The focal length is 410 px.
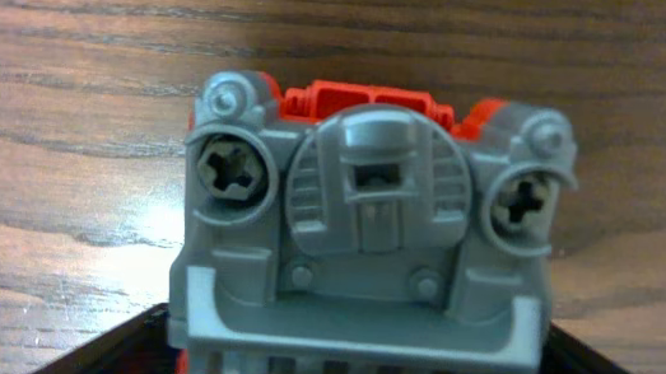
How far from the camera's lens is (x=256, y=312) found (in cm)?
6.2

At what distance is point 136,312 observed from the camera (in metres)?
0.12

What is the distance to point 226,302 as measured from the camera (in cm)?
6.2

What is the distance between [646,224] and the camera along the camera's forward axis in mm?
115

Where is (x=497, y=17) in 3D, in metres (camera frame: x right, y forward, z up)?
(0.041, 0.102, 0.043)

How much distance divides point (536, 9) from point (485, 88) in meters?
0.02

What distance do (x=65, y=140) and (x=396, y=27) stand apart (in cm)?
9.2

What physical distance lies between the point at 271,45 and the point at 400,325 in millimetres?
76

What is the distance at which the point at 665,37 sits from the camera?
0.337 ft

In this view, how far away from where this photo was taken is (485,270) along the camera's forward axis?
0.06 m

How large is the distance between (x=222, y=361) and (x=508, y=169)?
0.05m

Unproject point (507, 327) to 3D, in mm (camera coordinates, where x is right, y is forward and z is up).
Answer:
(26, 60, -21)

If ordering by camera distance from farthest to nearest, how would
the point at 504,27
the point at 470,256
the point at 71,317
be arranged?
the point at 71,317, the point at 504,27, the point at 470,256

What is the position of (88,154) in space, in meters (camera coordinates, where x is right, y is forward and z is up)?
(-0.066, 0.112, 0.009)

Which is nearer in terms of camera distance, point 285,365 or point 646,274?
point 285,365

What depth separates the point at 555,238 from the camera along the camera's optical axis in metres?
0.12

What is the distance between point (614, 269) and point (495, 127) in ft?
0.29

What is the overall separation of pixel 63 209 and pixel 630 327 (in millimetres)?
172

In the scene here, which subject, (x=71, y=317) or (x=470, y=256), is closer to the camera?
(x=470, y=256)

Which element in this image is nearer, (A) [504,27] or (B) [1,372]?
(A) [504,27]

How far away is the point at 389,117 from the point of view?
53 mm

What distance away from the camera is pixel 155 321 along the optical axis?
0.09 metres

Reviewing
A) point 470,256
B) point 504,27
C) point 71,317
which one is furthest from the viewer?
point 71,317
